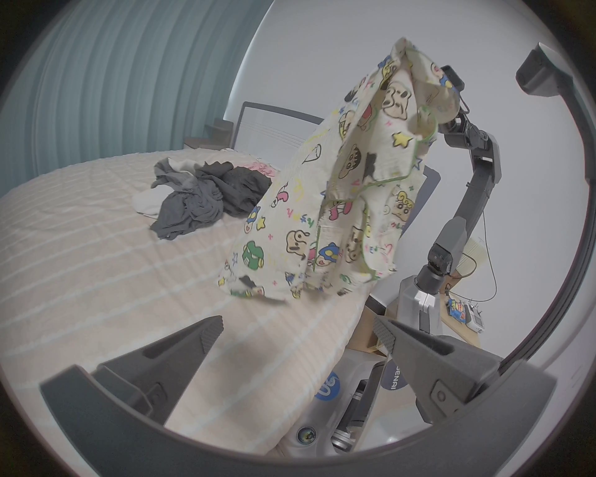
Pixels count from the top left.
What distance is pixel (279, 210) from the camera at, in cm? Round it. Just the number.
23
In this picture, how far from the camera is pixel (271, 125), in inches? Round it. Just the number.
38
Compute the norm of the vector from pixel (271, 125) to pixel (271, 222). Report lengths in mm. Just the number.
1073
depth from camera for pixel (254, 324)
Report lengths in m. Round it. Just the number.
0.29
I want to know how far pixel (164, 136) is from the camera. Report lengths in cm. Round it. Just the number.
96
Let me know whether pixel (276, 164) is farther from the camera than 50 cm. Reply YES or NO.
YES
